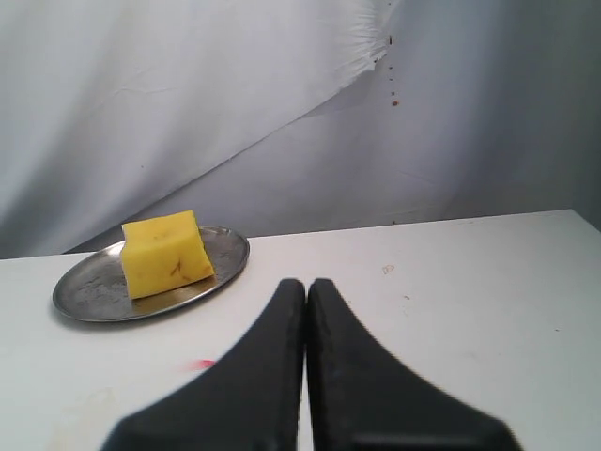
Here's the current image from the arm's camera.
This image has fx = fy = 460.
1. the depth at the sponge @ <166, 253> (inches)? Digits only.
23.4
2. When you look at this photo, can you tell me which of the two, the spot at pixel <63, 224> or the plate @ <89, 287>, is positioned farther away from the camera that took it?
spot at pixel <63, 224>
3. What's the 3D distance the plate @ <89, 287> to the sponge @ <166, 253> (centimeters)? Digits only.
13.8
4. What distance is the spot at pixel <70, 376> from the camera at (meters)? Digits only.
0.474
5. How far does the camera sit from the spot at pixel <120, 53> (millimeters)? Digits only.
831
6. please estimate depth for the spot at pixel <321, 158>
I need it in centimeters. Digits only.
94.5
